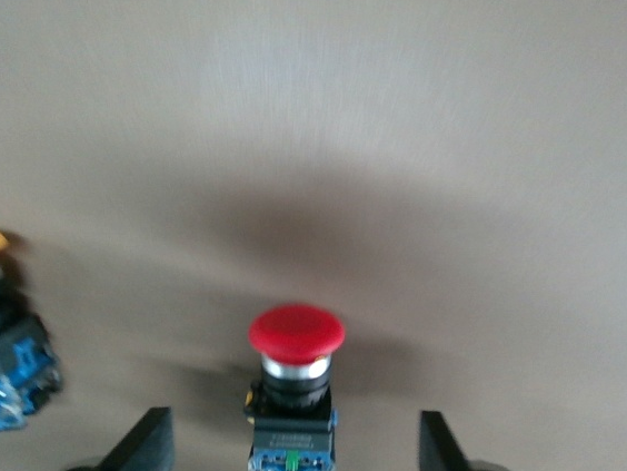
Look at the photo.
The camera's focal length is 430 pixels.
- Wrist camera view: which way, up or down, to aim the gripper at the button located at (294,375)?
- Up
- If the hand keeps moving straight where it points, how far until the fingertips are level with the button located at (294,375), in millimetres?
- Roughly 9 millimetres
- how far left or right do the fingers have to go to be in line with the button located at (294,375)
Give it in millimetres.
- Left by 3 millimetres
